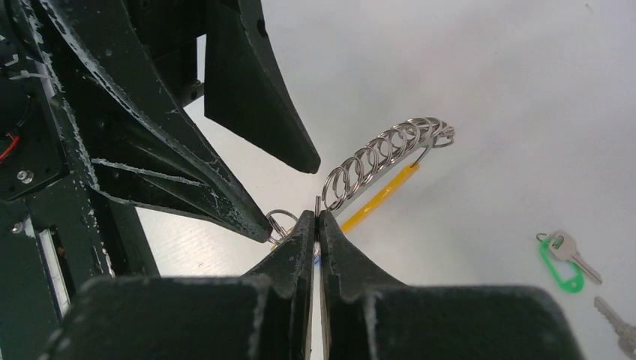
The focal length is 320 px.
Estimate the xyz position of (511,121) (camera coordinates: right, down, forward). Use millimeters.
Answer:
(189, -58, 317)

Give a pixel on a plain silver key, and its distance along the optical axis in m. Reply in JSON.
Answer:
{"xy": [619, 323], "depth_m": 0.267}

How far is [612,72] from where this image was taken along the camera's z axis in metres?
0.32

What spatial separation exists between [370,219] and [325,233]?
202mm

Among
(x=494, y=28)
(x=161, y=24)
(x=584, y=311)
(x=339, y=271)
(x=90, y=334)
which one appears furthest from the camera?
(x=494, y=28)

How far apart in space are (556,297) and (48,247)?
0.48 metres

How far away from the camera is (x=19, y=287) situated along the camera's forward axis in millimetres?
313

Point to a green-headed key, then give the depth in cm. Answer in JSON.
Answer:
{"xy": [563, 259], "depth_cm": 28.0}

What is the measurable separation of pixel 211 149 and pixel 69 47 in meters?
0.05

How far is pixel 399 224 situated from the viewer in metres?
0.30

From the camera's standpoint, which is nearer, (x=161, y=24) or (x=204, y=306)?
(x=204, y=306)

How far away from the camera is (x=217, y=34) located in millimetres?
155

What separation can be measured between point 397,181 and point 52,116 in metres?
0.38

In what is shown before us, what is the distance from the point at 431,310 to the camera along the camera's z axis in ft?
0.10

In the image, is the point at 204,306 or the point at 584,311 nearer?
the point at 204,306

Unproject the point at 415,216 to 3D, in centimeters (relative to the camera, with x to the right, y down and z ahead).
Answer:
(8.9, 3.4, 30.3)

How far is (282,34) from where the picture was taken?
1.195 feet

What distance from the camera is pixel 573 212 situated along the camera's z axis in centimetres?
29.2

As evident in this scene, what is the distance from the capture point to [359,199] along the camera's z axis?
1.017 ft
